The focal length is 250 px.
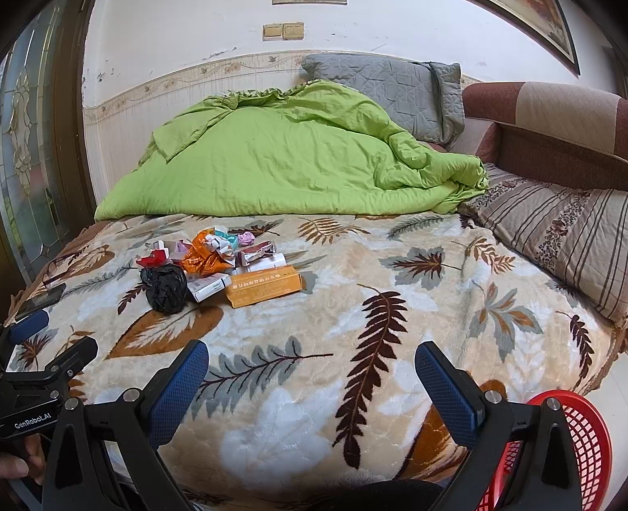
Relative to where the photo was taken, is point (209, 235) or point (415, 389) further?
point (209, 235)

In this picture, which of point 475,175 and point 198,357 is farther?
point 475,175

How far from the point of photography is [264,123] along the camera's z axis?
2.406 feet

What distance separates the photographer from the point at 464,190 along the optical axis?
619 mm

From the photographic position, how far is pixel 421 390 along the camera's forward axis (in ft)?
0.647

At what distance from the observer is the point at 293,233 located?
51.8 centimetres

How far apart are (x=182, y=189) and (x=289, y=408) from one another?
641 millimetres

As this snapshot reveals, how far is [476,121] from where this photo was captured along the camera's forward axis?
0.739m

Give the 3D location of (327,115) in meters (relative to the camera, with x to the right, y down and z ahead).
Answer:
(0.045, -0.470, 0.745)

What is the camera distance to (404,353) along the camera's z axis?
23.7 cm

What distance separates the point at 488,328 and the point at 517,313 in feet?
0.261

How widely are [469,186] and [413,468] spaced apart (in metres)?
0.709

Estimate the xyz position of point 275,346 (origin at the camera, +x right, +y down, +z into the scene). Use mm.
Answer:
(-41, 97, 251)

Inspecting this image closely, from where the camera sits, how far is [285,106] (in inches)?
32.47

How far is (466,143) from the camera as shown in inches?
30.77

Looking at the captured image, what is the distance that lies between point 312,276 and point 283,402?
0.207m

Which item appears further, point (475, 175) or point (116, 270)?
point (475, 175)

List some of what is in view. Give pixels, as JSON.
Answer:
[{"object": "striped pillow", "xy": [569, 241]}, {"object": "red mesh basket", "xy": [581, 449]}]
